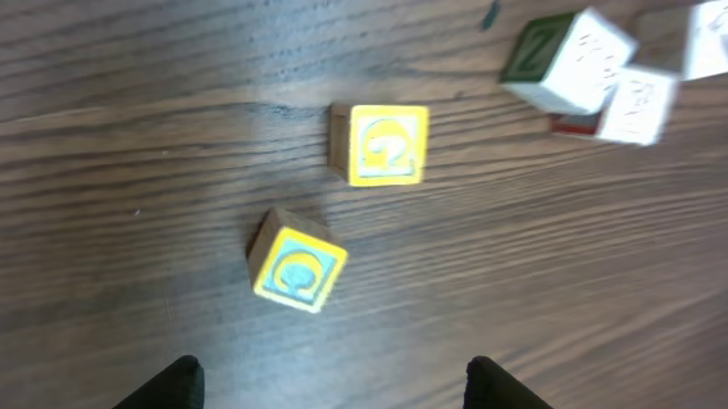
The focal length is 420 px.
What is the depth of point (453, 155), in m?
0.193
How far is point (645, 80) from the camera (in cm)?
17.0
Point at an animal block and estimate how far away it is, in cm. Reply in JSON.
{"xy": [573, 51], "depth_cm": 15.8}
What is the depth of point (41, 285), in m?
0.170
